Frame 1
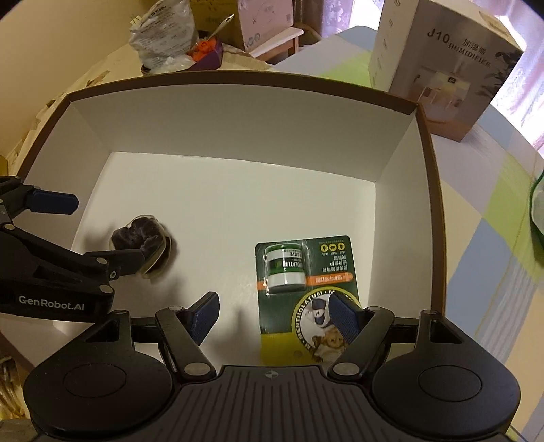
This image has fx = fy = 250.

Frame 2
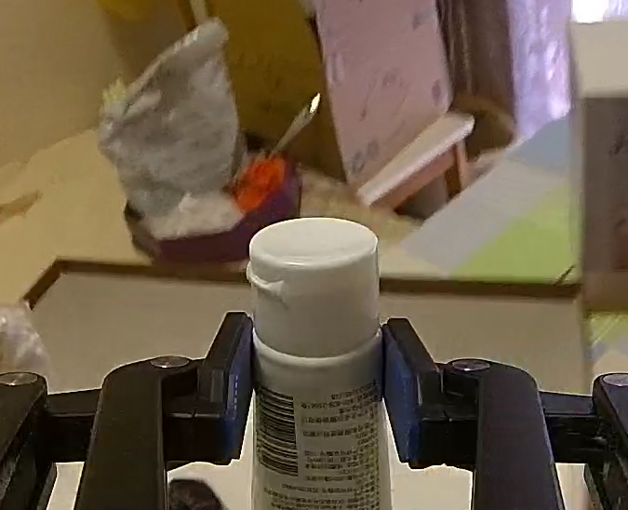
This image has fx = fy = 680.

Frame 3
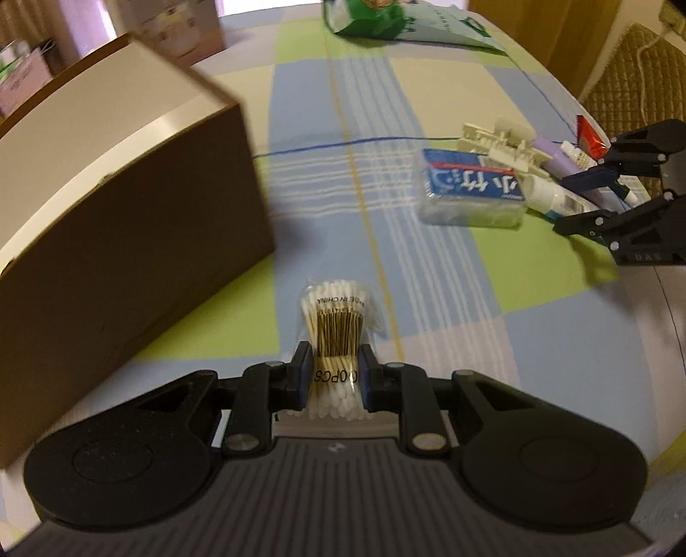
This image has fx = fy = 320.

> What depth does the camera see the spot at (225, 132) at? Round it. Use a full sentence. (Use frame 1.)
The range from the camera to the spot at (225, 132) is 0.22 m.
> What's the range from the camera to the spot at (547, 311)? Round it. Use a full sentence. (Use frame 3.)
Judging by eye, the spot at (547, 311) is 0.19 m from the camera.
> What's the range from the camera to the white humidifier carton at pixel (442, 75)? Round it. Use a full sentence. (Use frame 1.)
The distance between the lens and the white humidifier carton at pixel (442, 75) is 0.18 m.
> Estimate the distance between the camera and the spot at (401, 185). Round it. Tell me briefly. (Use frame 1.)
The spot at (401, 185) is at a depth of 0.18 m.
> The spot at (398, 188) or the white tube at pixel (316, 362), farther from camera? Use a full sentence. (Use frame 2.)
Between the spot at (398, 188) and the white tube at pixel (316, 362), the greater distance from the camera belongs to the spot at (398, 188).
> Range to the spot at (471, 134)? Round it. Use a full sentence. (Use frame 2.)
From where the picture was taken, the spot at (471, 134) is about 1.71 m away.
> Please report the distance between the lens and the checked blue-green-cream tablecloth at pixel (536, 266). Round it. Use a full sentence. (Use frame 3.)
The distance from the camera to the checked blue-green-cream tablecloth at pixel (536, 266) is 0.21 m.
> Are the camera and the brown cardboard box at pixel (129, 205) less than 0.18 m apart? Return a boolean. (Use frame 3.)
true
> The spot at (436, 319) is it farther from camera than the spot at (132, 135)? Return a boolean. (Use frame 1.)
false
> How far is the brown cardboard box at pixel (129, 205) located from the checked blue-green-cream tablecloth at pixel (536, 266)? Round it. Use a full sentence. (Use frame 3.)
The Euclidean distance from the brown cardboard box at pixel (129, 205) to the checked blue-green-cream tablecloth at pixel (536, 266) measures 0.26 m.
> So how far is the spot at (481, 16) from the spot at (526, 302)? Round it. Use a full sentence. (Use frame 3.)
The Euclidean distance from the spot at (481, 16) to the spot at (526, 302) measures 0.67 m.
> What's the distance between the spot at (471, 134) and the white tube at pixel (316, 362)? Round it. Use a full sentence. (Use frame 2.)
The 3D distance between the spot at (471, 134) and the white tube at pixel (316, 362) comes to 1.66 m.
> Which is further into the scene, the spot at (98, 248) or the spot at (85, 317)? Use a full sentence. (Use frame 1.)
Of the spot at (98, 248) and the spot at (85, 317), the one with the larger depth is the spot at (98, 248).
